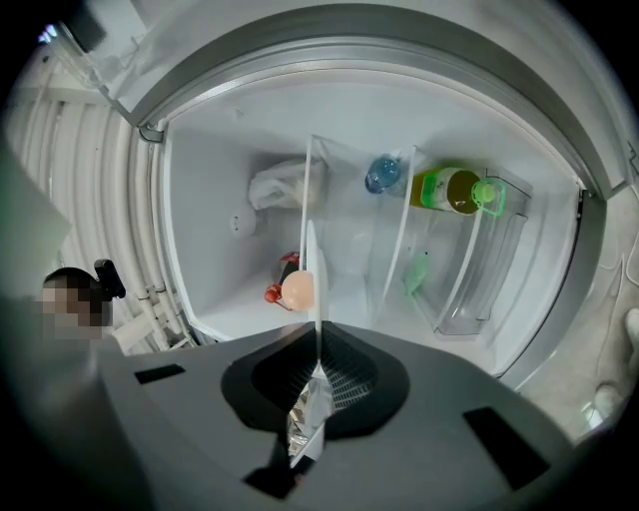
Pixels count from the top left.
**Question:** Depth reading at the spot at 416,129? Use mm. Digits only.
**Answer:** 171

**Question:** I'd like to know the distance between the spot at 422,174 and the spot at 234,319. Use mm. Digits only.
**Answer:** 598

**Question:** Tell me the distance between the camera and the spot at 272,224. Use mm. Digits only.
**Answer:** 557

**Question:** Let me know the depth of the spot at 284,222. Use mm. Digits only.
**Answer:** 603

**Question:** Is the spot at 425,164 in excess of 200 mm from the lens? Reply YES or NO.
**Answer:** YES

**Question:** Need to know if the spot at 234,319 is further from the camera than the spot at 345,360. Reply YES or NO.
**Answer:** YES

